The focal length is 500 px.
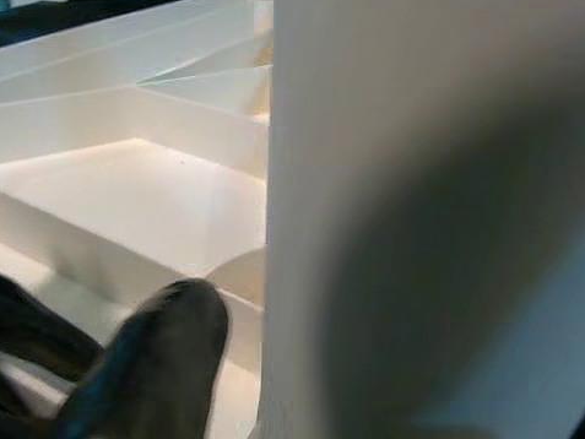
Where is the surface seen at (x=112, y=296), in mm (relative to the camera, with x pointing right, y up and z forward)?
(-74, -31, 203)

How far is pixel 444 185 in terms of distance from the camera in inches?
2.01

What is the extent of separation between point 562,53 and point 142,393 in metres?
0.059

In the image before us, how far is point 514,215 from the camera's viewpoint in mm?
52

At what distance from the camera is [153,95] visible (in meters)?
0.321

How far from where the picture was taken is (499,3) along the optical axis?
0.144 ft

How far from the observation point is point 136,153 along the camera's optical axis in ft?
1.061

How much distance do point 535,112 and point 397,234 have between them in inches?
0.72

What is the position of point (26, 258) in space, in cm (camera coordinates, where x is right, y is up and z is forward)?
(-12.0, -1.7, 22.4)

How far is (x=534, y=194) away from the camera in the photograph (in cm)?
5.0

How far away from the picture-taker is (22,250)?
0.734 feet

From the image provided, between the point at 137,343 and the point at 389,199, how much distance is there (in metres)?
0.041

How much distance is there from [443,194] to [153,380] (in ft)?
0.140

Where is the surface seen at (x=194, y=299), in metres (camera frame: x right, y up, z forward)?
(-0.016, -0.013, 0.082)

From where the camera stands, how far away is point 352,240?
0.057 m

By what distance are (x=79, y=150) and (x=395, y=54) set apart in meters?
0.314

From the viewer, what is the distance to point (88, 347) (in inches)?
6.15
